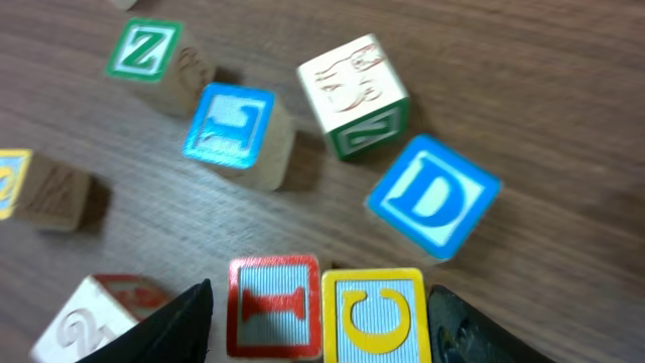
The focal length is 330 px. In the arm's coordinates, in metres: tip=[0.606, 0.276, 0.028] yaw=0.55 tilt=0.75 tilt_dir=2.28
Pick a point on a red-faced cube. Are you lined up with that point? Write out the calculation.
Red-faced cube: pixel (274, 329)
Going straight down, the gripper lands at: (318, 300)
Offset right in the image ≈ -0.011 m
Offset up in the image ≈ -0.007 m
Image right, in the arm's axes = (cos(yaw), sin(yaw)) = (cos(0.55), sin(0.55)) = (0.853, 0.523)
Image up, in the arm's axes = (-sin(yaw), cos(yaw)) = (-0.523, 0.853)
Move = offset right × image right + offset up × image up = -0.011 × (0.853, 0.523) + (-0.007) × (-0.523, 0.853) = (-0.006, -0.012) m
Goal = tip + move = (0.606, 0.276) + (-0.006, -0.012) = (0.600, 0.264) m
Distance to move = √((-0.006)² + (-0.012)²) = 0.013 m
Lined up (within 0.02 m)? 0.013 < 0.02, so yes
